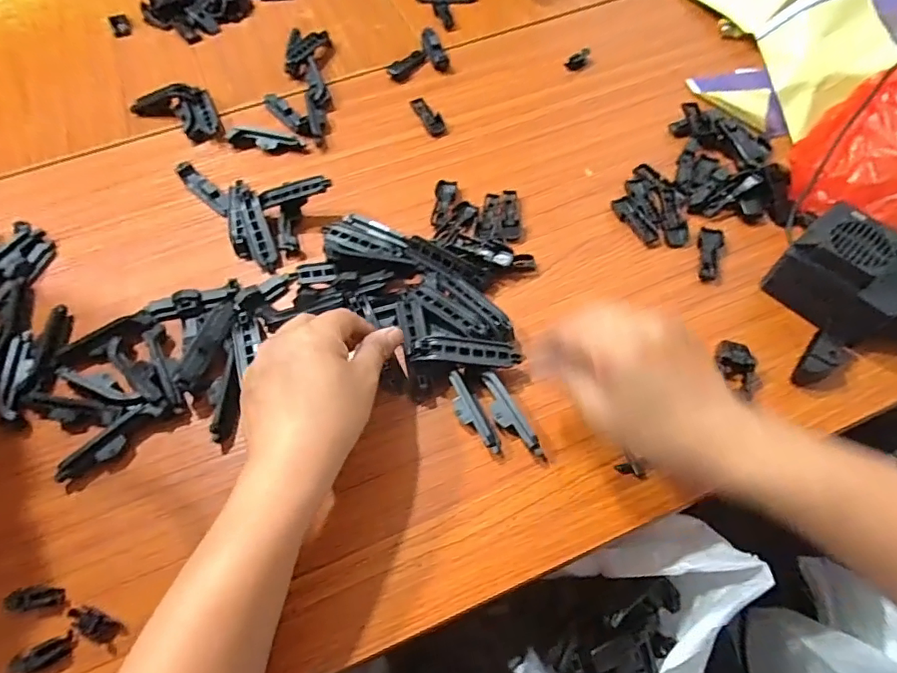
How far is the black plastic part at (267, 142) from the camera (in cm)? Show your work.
Edge pixels: (225, 136), (308, 149)
Physical span ≈ 7.8 cm
Span in pixels = √((308 − 225)² + (149 − 136)²) = 84 px
Focal length ≈ 520 px
Distance = focal length × physical span / span in pixels = 520 × 7.8 / 84 = 48.3 cm
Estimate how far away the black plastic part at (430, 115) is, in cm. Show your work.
Edge pixels: (417, 98), (442, 136)
Physical span ≈ 4.4 cm
Span in pixels = √((442 − 417)² + (136 − 98)²) = 45 px
Distance = focal length × physical span / span in pixels = 520 × 4.4 / 45 = 50.8 cm
